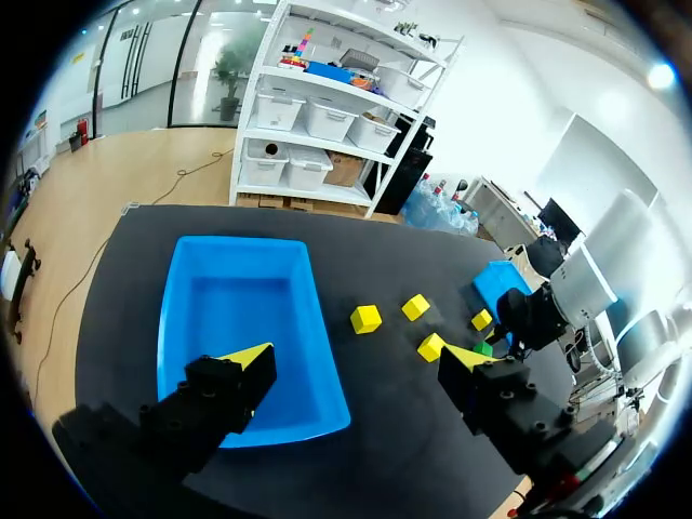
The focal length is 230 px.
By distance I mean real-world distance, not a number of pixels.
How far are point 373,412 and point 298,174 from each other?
1.482 meters

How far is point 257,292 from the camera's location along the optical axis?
292 mm

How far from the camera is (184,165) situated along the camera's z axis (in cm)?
144.8

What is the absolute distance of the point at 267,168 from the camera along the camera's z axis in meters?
1.310

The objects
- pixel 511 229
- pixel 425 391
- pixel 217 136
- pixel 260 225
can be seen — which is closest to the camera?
pixel 425 391

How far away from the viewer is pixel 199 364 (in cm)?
6.2

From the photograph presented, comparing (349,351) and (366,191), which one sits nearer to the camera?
(349,351)

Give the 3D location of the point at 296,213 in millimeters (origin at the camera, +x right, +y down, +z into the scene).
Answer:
(-120, -103, 440)

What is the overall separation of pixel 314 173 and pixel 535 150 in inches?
134.61

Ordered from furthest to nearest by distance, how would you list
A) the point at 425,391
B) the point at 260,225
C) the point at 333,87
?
the point at 333,87 > the point at 260,225 > the point at 425,391

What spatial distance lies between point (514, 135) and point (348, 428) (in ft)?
11.437

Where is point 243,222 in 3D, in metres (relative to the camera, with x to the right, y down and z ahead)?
(-0.202, -0.076, 0.369)

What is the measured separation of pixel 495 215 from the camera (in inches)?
109.14

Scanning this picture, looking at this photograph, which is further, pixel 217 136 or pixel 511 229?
pixel 511 229

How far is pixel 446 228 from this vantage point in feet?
5.836

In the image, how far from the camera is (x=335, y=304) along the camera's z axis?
338 millimetres

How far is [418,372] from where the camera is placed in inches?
12.20

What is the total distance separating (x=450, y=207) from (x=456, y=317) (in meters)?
1.711

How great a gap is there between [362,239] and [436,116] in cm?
218.5

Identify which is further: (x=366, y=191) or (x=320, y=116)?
(x=366, y=191)

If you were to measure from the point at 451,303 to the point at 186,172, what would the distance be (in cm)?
208.4

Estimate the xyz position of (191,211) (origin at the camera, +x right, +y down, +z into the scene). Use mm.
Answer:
(-303, -98, 331)

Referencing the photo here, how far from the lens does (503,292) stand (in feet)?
1.512
